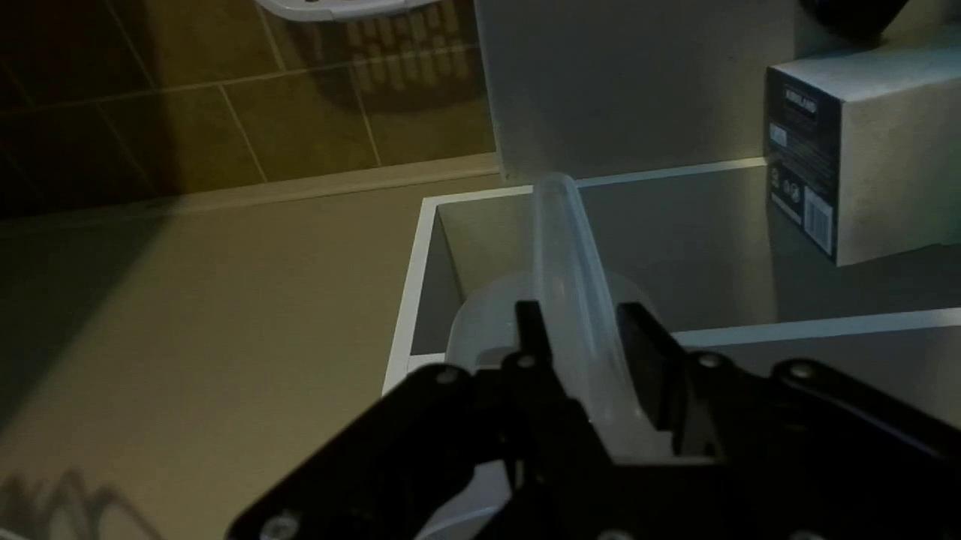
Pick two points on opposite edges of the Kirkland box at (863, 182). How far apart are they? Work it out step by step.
Actual size ≈ 13.4 cm
Endpoints: (863, 51), (863, 260)
Apparent size = 260 - 51 = 209 px
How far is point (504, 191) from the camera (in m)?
0.47
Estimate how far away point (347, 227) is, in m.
1.24
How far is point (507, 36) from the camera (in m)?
0.39
